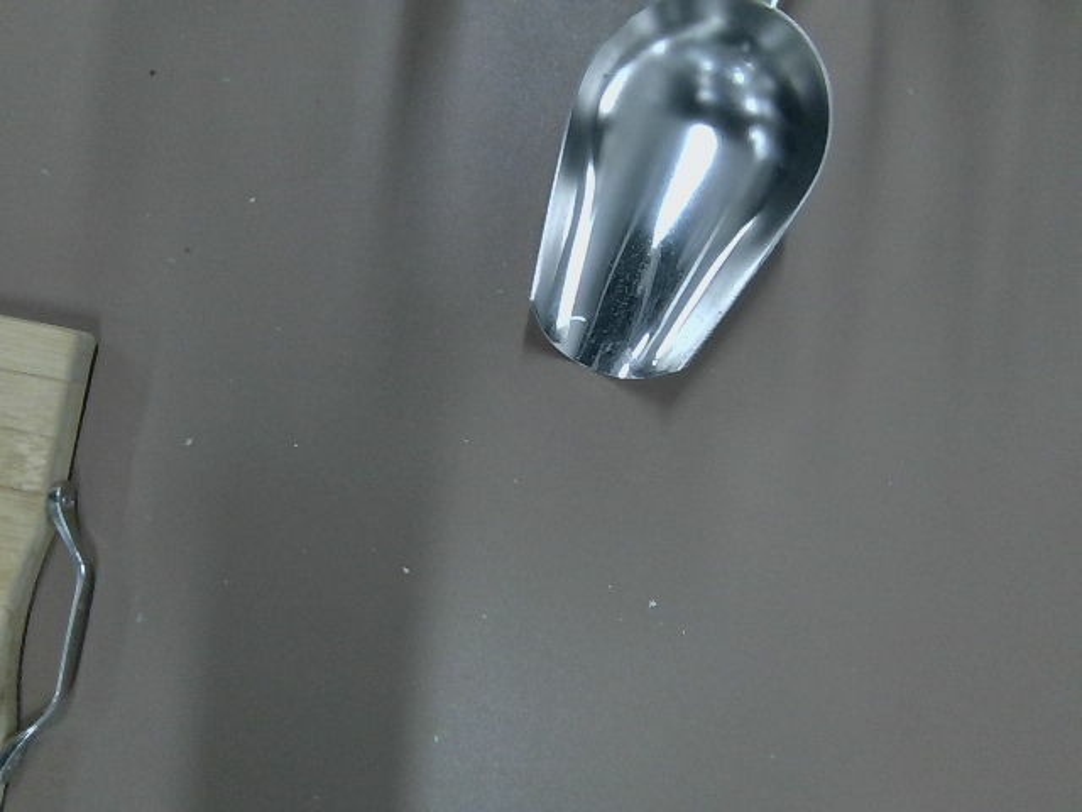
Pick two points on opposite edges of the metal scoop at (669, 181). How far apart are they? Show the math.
Physical span ≈ 9.3 cm
Edge pixels: (560, 152), (795, 216)
Apparent span = sqrt((795 - 560)^2 + (216 - 152)^2) = 244 px
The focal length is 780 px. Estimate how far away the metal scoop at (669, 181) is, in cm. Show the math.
Distance from the camera = focal length * physical span / apparent span = 780 * 9.3 / 244 = 29.7 cm
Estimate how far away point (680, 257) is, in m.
0.307
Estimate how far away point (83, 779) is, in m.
0.314
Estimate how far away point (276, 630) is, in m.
0.320
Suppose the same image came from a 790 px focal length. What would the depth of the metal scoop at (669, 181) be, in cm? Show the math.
Distance from the camera = focal length * physical span / apparent span = 790 * 9.3 / 244 = 30.1 cm
